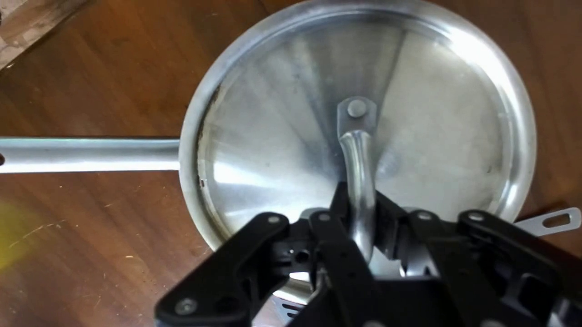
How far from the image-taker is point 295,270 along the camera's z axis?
0.121 m

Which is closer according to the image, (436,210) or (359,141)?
(359,141)

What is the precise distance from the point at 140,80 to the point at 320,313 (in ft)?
0.902

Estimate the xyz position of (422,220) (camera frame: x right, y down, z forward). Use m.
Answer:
(0.048, 0.020, 0.123)

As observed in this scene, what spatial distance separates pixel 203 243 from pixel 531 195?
330 mm

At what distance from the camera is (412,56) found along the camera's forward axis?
0.513 feet

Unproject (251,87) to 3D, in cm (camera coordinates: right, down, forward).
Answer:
(-2.1, -3.9, 16.8)

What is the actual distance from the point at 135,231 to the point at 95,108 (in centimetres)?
12.8

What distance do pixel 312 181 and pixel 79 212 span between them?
0.911 feet

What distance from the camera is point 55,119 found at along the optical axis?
304 mm

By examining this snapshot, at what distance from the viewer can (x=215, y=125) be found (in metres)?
0.177

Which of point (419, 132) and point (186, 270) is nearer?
point (419, 132)

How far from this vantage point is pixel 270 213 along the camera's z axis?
12.8 cm

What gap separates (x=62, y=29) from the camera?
27.9 centimetres

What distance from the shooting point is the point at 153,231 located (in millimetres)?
343

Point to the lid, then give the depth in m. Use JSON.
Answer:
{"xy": [273, 136], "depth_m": 0.175}

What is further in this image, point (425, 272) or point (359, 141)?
point (359, 141)

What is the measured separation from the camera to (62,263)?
0.357m
